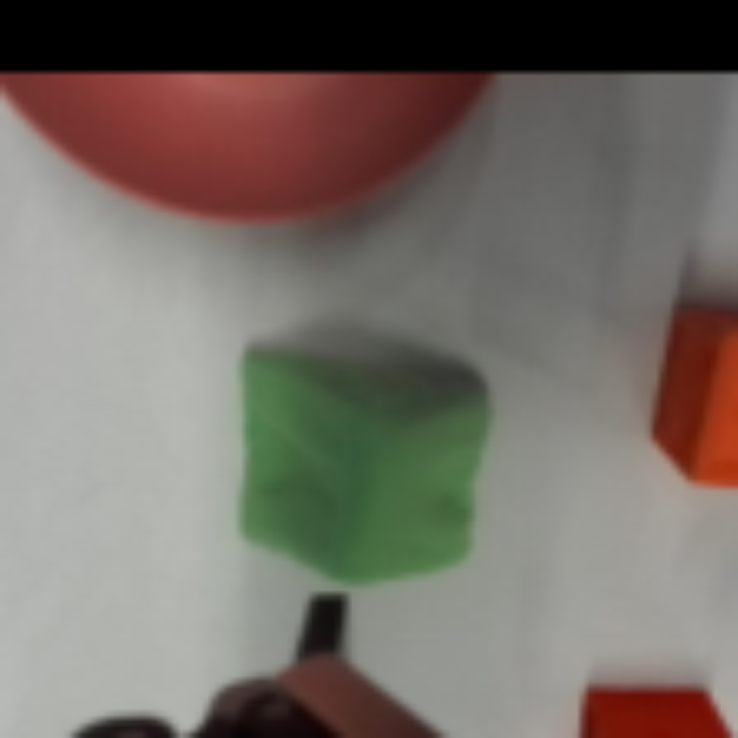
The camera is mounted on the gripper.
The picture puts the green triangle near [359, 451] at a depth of 27.8 cm.
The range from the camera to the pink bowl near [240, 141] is 29.4 cm.
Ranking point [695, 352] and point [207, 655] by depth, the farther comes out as point [207, 655].
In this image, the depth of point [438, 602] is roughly 34.1 cm.
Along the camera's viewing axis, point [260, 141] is 29.3 cm out.
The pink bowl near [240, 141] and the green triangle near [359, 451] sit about 11.5 cm from each other.
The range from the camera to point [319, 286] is 32.0 cm.
